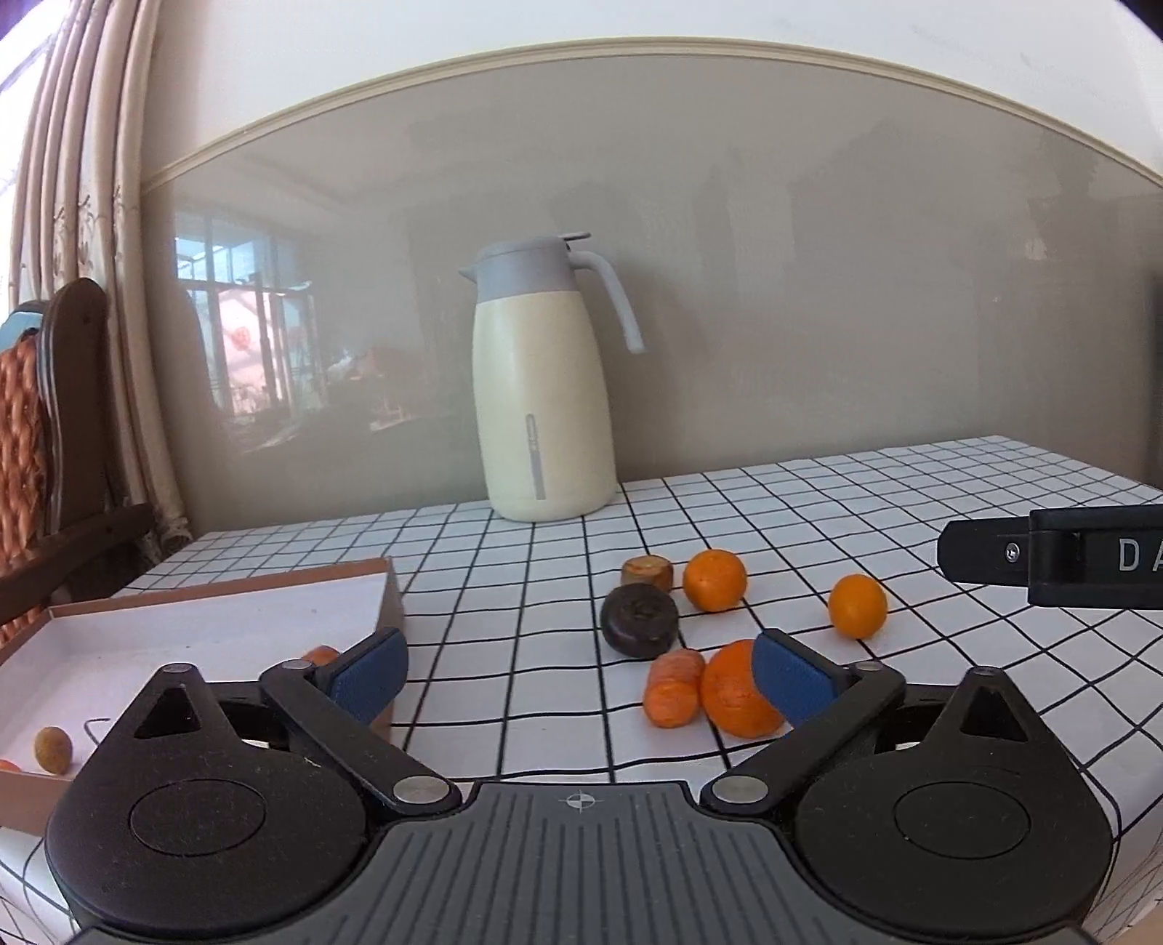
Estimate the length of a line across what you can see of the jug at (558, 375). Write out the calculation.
Actual span ≈ 27.0 cm
Edge pixels: (544, 237), (574, 518)
Span in the image = √((574 − 544)² + (518 − 237)²) = 283 px
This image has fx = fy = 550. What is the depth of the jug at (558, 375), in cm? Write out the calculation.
Depth = focal length × actual span ÷ span in the image = 550 × 27.0 ÷ 283 = 52.5 cm
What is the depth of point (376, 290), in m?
0.591
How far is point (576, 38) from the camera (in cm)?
51.1
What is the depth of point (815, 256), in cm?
58.7
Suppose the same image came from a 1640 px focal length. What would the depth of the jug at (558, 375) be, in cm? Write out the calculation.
Depth = focal length × actual span ÷ span in the image = 1640 × 27.0 ÷ 283 = 156.5 cm
